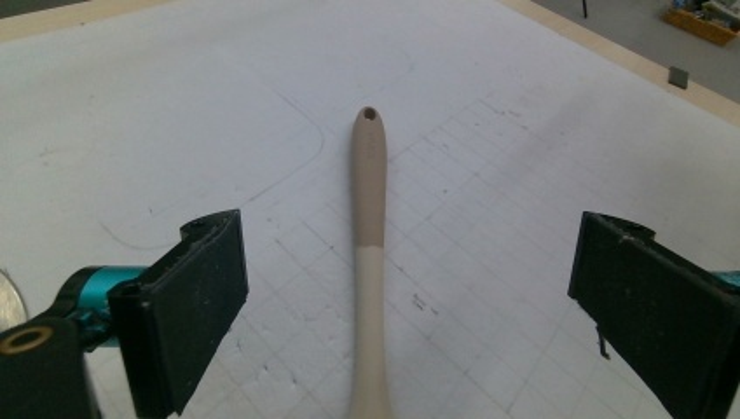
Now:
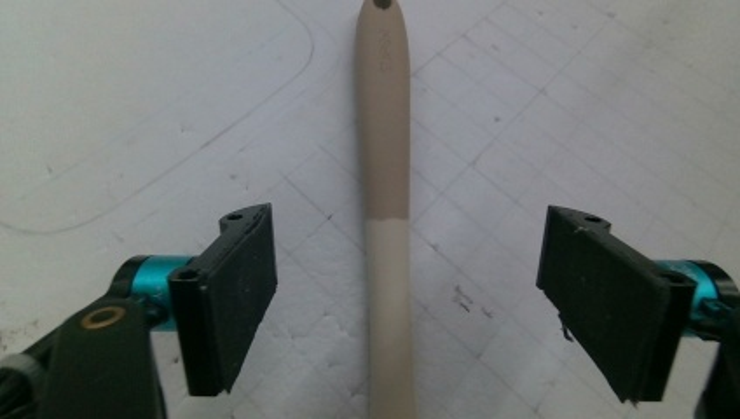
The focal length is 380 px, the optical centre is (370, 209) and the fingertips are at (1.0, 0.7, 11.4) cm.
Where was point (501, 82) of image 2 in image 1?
[449, 168]
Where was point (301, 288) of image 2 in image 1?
[311, 290]
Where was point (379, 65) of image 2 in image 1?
[367, 154]
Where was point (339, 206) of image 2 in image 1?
[338, 241]
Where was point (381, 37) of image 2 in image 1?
[368, 137]
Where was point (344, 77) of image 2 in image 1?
[343, 161]
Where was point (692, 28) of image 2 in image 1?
[579, 138]
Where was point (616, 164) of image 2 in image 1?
[525, 223]
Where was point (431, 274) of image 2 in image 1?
[398, 285]
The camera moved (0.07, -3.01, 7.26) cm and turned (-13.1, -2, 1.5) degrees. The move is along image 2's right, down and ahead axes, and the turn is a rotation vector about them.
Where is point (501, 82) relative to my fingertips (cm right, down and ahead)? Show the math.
Same point in image 1: (449, 168)
Lens distortion: small
Without the rotation = (449, 168) rotated by (13.1, 2, -1.5) degrees = (465, 73)
Parallax in x = 465 - 501 = -36 px
Pixels from centre = 465 - 370 = 95 px
Depth = (focal length * move right - pixels from centre * move ahead) / parallax = (380 * 0.07 - 95 * 7.26) / (-36) = (26.6 - 689.7) / (-36) = -663.1 / (-36) = 18.4 cm
Right of the camera = (x - centre x) * depth / focal length = (501 - 370) * 18.4 / 380 = 6.3 cm
Down from the camera = (y - centre y) * depth / focal length = (82 - 209) * 18.4 / 380 = -6.1 cm
Offset = (right, down, depth) - fingertips = (6.3, -6.1, 18.4) - (1.0, 0.7, 11.4) = (5.3, -6.8, 7.0) cm
Would the fingertips close on that exact spot? no
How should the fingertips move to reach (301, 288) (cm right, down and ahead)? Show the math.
Same point in image 1: (311, 290)
Lens distortion: small
Without the rotation = (311, 290) rotated by (13.1, 2, -1.5) degrees = (327, 203)
Parallax in y = 203 - 288 = -85 px
Pixels from centre = 203 - 209 = -6 px
Depth = (focal length * move down - pixels from centre * move ahead) / parallax = (380 * (-3.01) - (-6) * 7.26) / (-85) = (-1143.8 - (-43.56)) / (-85) = -1100.24 / (-85) = 12.9 cm
Right of the camera = (x - centre x) * depth / focal length = (301 - 370) * 12.9 / 380 = -2.3 cm
Down from the camera = (y - centre y) * depth / focal length = (288 - 209) * 12.9 / 380 = 2.7 cm
Offset = (right, down, depth) - fingertips = (-2.3, 2.7, 12.9) - (1.0, 0.7, 11.4) = (-3.3, 2.0, 1.5) cm
Would the fingertips close on that exact spot? no
